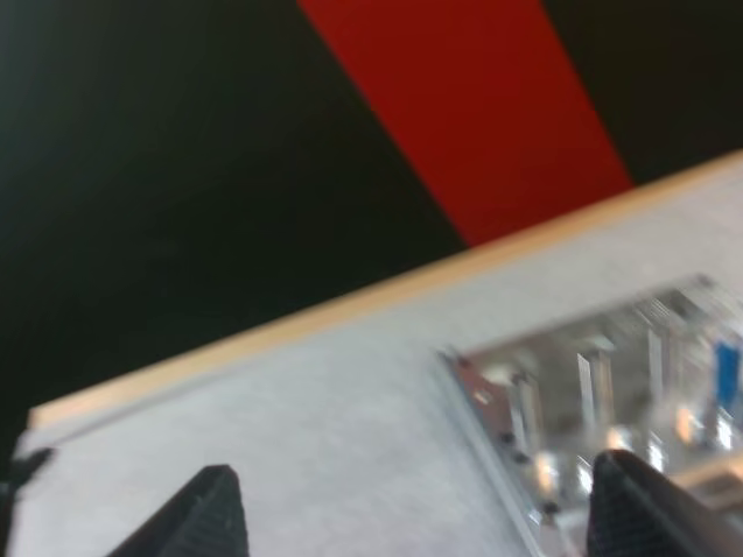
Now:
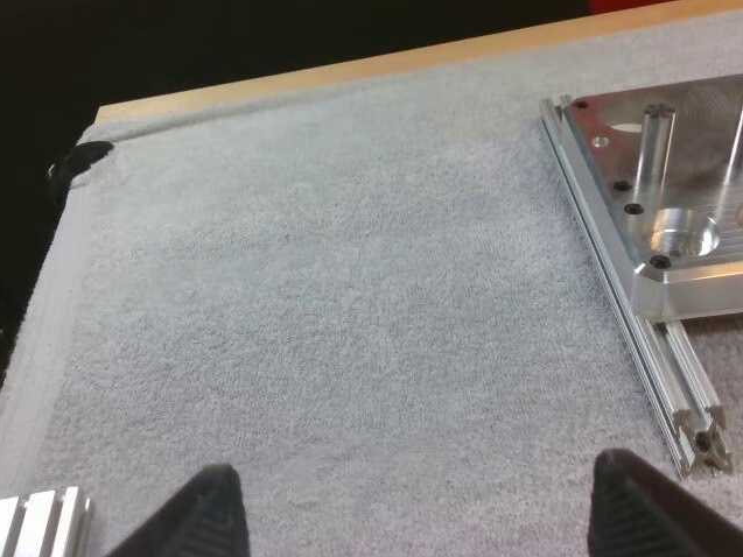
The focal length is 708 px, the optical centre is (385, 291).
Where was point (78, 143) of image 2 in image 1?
[18, 454]
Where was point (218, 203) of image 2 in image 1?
[163, 495]
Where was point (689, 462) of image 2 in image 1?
out of view
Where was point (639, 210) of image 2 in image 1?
[525, 459]
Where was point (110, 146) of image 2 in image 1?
[54, 450]
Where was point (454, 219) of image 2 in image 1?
[378, 475]
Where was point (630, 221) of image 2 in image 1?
[520, 471]
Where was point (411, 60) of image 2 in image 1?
[316, 320]
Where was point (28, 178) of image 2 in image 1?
out of view
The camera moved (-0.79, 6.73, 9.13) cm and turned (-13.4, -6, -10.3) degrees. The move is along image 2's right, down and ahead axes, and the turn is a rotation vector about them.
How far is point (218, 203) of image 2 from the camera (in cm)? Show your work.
In image 1: (163, 495)
Lens distortion: small
Without the rotation = (163, 495) rotated by (13.4, 6, 10.3) degrees = (231, 288)
Disparity in y = 288 - 203 = 85 px
Pixels from centre = 288 - 291 = -3 px
Depth = (focal length * move down - pixels from centre * move ahead) / disparity = (708 * 6.73 - (-3) * 9.13) / 85 = (4764.84 - (-27.39)) / 85 = 4792.23 / 85 = 56.4 cm
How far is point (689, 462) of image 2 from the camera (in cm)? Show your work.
In image 1: out of view, so can't triangulate
Depth: about 34.9 cm
